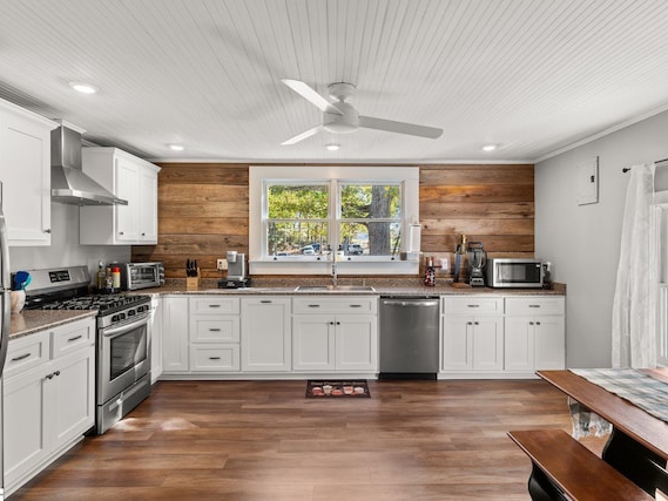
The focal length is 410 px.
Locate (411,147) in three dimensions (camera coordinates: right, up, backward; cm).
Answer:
(78, 104, -416)

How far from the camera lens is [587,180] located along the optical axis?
3.76 meters

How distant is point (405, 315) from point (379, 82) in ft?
7.90

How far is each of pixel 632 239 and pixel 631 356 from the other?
0.87m

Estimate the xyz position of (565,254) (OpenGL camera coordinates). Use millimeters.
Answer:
(2368, -36, -4186)

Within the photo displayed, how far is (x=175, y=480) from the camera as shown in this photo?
7.99ft

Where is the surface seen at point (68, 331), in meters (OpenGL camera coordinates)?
(-1.70, -0.52, -2.68)

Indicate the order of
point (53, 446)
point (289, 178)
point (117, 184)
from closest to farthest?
1. point (53, 446)
2. point (117, 184)
3. point (289, 178)

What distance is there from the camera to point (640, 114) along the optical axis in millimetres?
3062

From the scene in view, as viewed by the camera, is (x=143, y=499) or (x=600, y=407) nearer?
(x=600, y=407)

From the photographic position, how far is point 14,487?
7.47ft

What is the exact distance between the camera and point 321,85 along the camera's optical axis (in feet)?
8.38

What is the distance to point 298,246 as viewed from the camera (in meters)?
4.91

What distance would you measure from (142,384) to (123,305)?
81 centimetres

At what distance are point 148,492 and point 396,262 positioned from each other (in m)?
3.29

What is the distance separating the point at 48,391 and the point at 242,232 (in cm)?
262

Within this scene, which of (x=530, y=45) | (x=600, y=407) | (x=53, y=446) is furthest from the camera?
(x=53, y=446)

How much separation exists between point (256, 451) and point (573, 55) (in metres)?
3.02

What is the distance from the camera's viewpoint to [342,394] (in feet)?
12.4

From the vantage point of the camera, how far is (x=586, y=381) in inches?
81.1

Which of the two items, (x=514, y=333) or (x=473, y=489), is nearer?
(x=473, y=489)

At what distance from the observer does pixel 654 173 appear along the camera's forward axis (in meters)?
2.94

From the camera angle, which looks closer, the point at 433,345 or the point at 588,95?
the point at 588,95
